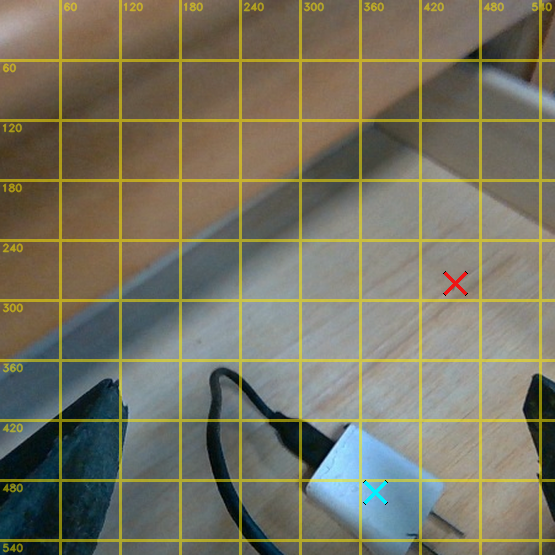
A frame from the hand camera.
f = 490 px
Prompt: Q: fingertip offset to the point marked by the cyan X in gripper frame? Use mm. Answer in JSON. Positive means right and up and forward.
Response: {"right_mm": 39, "up_mm": -123, "forward_mm": 73}

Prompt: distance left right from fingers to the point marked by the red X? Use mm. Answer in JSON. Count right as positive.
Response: {"right_mm": 112}

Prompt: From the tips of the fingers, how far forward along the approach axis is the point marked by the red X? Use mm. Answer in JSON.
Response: {"estimate_mm": 206}

